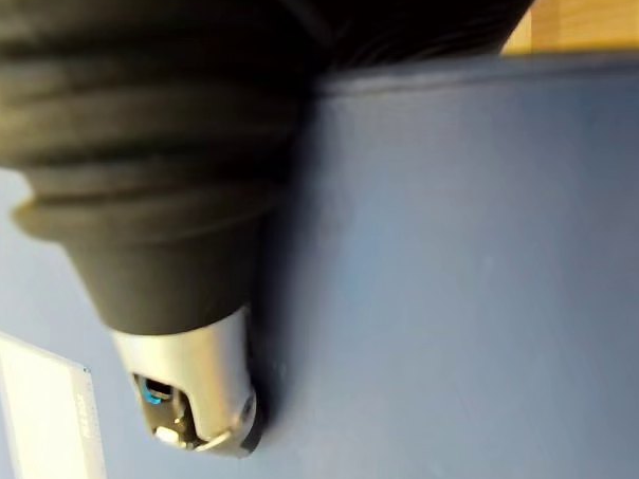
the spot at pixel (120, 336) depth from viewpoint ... 2.7 inches
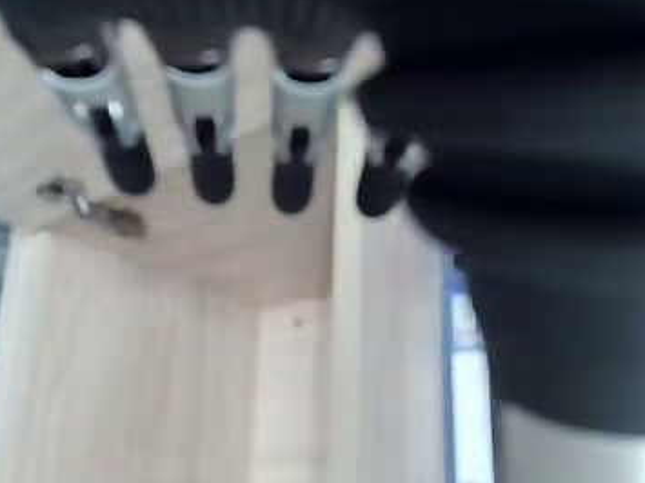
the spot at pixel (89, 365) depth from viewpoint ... 22.0 inches
